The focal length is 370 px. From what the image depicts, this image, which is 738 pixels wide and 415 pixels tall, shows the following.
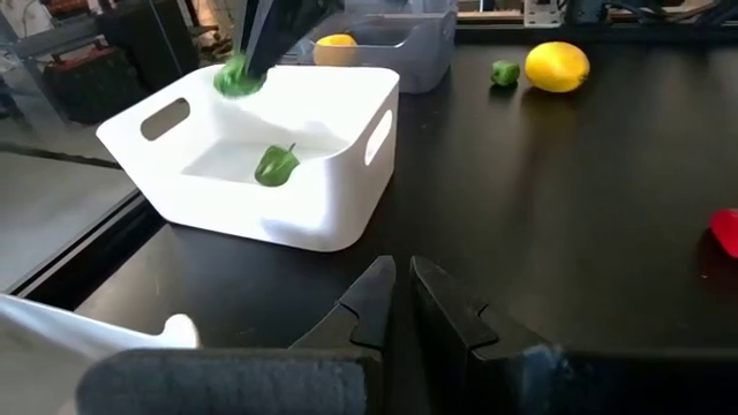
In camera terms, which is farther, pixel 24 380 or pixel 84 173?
pixel 84 173

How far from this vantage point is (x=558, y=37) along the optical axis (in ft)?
1.765

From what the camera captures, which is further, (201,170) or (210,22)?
(210,22)

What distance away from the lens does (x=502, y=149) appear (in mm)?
338

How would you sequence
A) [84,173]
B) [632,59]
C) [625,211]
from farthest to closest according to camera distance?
[84,173]
[632,59]
[625,211]

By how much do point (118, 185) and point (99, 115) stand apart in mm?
1086

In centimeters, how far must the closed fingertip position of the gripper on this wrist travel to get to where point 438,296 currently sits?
3.2

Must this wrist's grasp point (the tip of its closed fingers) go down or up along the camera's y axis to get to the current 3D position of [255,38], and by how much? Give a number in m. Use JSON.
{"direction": "up", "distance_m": 0.130}

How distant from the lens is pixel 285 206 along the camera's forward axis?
0.237 m

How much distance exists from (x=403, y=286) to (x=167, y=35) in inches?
147.97

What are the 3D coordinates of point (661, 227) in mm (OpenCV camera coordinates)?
(194, 11, 248)

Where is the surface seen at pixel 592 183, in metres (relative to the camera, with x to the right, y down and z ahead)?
(0.172, -0.021, 0.290)

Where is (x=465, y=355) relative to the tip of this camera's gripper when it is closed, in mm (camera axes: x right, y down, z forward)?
(5, 4, -49)

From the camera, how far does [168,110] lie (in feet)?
1.072

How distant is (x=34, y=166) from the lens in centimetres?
231.5

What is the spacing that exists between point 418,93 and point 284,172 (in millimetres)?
217

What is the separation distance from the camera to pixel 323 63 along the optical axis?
0.464 m

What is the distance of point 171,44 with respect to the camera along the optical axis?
314.8cm

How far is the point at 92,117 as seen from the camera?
269.8 cm

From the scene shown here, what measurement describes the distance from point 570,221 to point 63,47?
359.9 centimetres

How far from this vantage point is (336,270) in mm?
247

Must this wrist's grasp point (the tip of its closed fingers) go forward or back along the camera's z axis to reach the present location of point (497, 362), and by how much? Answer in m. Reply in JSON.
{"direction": "back", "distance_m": 0.059}

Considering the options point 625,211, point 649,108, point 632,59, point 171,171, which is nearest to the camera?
point 625,211

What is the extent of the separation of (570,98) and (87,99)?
3.249 meters

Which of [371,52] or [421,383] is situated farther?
[371,52]

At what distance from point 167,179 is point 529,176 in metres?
0.273

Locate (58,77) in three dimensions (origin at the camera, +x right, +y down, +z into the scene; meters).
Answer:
(-2.121, -0.900, 2.502)
